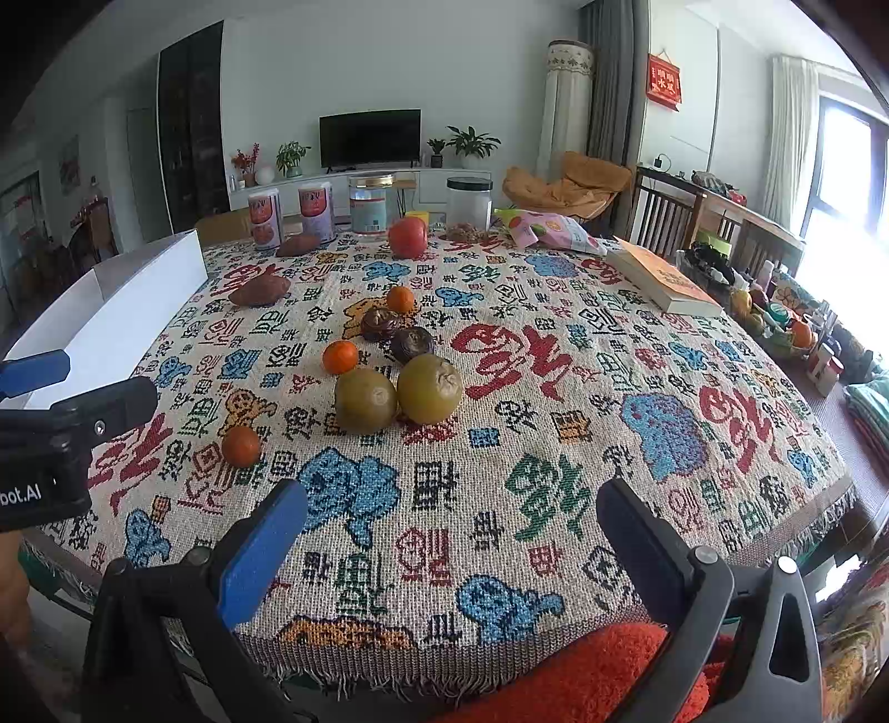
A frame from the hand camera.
width of the dark fruit seen at (x=365, y=400) (m): 0.044
the red apple seen at (x=409, y=234) depth (m): 0.483
distance camera to the dark fruit seen at (x=365, y=400) (m): 0.229
line length the red apple seen at (x=409, y=234) to the dark fruit seen at (x=365, y=400) (m): 0.347
